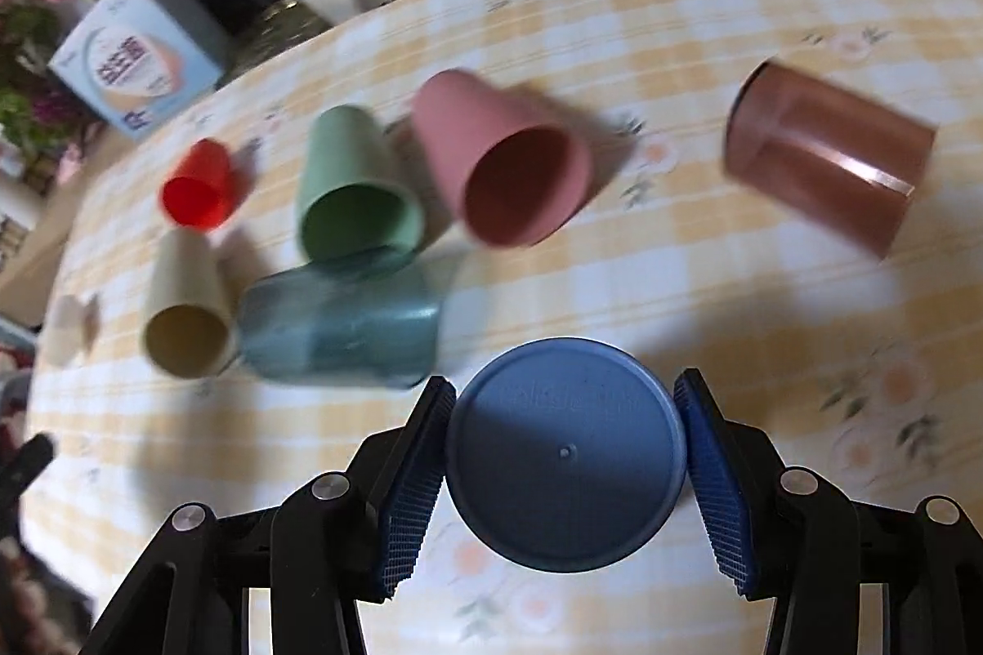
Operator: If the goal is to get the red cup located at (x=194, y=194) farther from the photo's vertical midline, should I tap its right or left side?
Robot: right
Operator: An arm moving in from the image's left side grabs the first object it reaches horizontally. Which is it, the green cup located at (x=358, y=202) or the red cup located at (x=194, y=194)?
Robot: the red cup
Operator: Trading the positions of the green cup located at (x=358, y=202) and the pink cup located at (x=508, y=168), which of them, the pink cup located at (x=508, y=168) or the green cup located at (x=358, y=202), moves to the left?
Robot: the pink cup
